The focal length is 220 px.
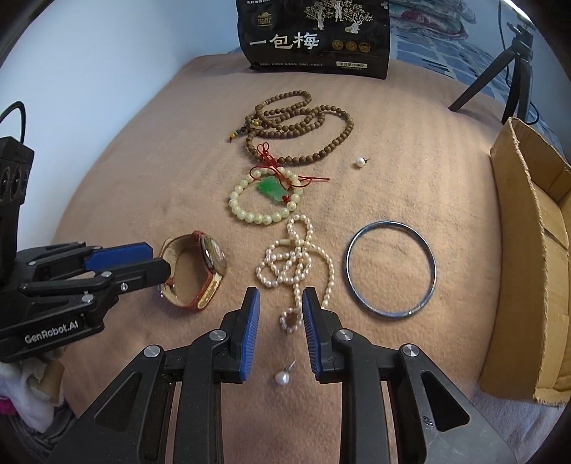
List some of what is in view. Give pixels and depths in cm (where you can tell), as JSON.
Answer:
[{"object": "black printed bag", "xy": [316, 36]}, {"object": "metal bangle", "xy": [390, 268]}, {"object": "pearl strand", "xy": [296, 260]}, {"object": "red-strap watch", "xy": [194, 271], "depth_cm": 16.3}, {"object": "green pendant", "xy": [273, 188], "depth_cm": 18.1}, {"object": "tripod", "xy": [523, 74]}]

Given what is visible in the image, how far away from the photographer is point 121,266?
0.362ft

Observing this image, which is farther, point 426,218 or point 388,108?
point 388,108

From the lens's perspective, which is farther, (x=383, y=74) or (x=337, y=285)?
(x=383, y=74)

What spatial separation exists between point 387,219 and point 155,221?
8.26 inches

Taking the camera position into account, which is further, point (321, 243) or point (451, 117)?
point (451, 117)

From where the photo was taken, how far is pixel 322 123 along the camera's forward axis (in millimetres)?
208

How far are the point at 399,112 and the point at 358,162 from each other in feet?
0.380

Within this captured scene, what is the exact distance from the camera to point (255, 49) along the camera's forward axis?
0.256m

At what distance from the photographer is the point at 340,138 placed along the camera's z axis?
188 mm

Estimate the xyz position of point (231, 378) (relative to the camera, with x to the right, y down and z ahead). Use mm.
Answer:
(-17, 50, 65)

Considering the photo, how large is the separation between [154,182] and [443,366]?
0.322 meters

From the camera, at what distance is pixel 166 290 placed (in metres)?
0.150

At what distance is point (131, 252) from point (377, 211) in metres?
0.193

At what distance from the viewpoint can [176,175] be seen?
21.6cm

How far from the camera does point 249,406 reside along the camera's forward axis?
11.2 cm

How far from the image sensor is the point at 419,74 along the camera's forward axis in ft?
0.789

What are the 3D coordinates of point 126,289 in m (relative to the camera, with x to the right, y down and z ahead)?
(-0.092, 0.031, 0.105)
